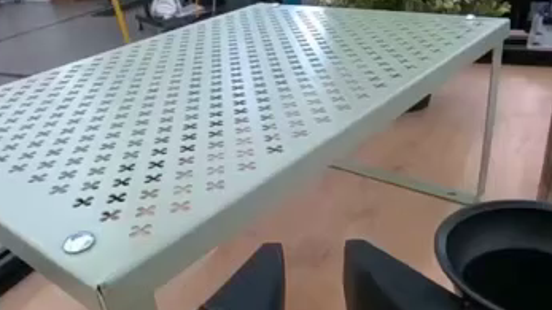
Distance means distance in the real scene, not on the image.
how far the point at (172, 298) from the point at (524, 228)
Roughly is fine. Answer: 24 centimetres.
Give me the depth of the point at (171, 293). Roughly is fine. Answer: 33 centimetres.
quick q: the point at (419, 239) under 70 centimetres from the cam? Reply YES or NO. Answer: YES.
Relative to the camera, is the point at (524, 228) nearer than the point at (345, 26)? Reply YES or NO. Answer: YES.
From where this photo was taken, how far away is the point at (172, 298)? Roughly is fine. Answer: 32 centimetres.
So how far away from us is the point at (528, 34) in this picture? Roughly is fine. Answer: 71 centimetres.
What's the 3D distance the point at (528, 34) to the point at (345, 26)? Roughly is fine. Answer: 47 centimetres.
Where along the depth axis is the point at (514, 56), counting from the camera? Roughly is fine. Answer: 67 centimetres.
